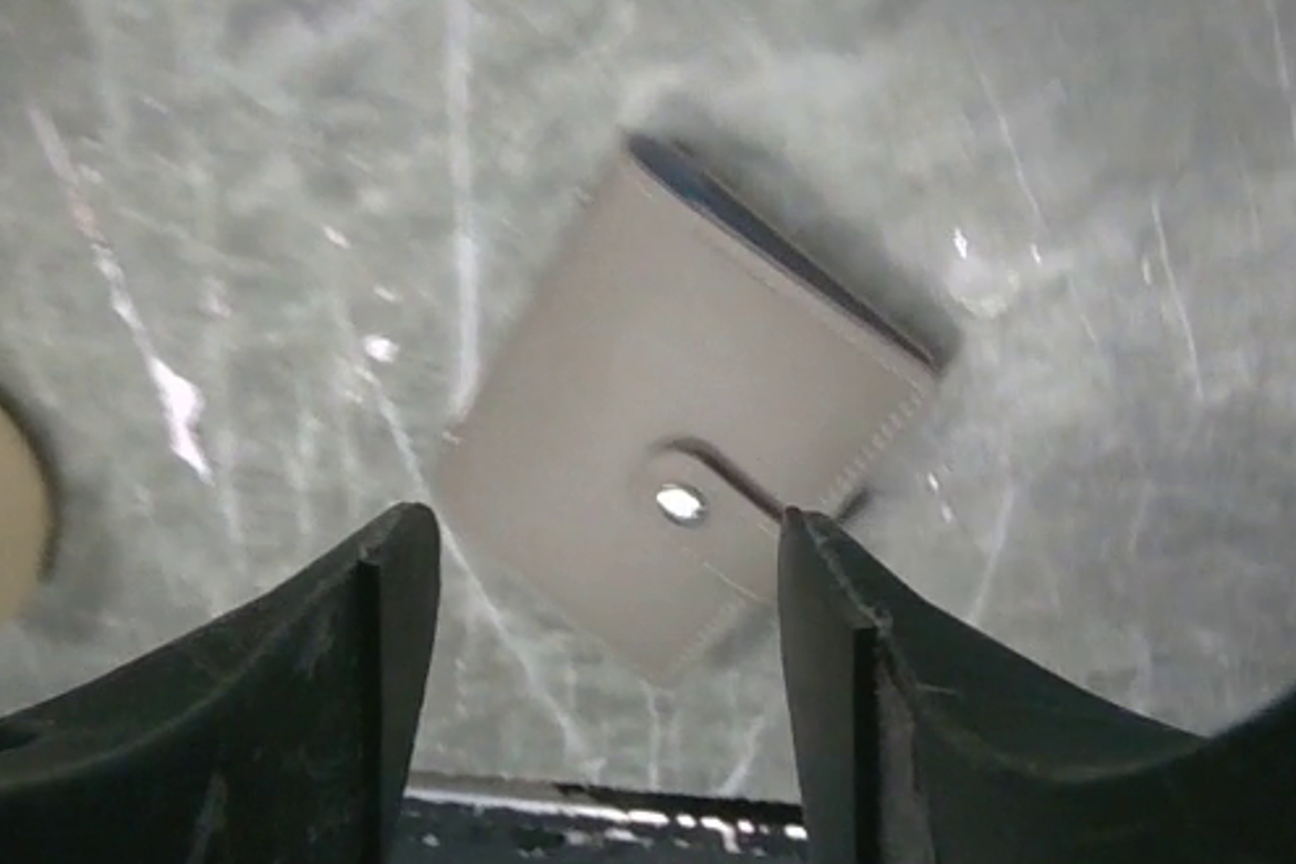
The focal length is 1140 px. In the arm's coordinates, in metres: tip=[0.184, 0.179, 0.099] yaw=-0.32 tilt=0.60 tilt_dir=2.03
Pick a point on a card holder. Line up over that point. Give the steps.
Card holder: pixel (702, 391)
Spot straight below the gripper: (806, 327)
Error right in the picture ≈ -0.021 m
Error up in the picture ≈ -0.017 m
Picture right, in the arm's axes = (cos(yaw), sin(yaw)) = (cos(-0.32), sin(-0.32)) = (0.949, -0.315)
Picture up, in the arm's axes = (-sin(yaw), cos(yaw)) = (0.315, 0.949)
Move = error right * picture right + error up * picture up = -0.021 * (0.949, -0.315) + (-0.017) * (0.315, 0.949) = (-0.025, -0.010) m
Target = tip + move = (0.184, 0.179) + (-0.025, -0.010) = (0.159, 0.169) m
Length of the move = sqrt((-0.025)^2 + (-0.010)^2) = 0.027 m
Already lined up (within 0.02 m)? 0.027 >= 0.02, so no
